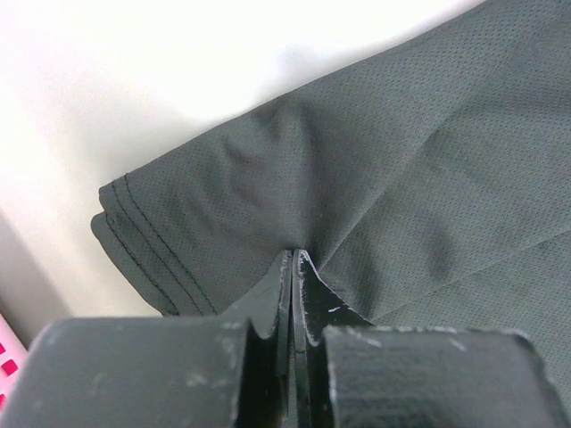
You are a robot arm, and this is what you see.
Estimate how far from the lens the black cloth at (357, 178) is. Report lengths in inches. Somewhere near 5.4 in.
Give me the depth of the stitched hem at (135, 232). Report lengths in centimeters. Close to 15.7 cm.
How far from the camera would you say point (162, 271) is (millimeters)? Point (162, 271) sits about 161 mm away.
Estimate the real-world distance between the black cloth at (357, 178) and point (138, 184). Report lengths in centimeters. Roughly 9.4 cm.
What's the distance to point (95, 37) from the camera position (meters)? Close to 0.149 m.
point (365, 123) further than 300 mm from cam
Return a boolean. false
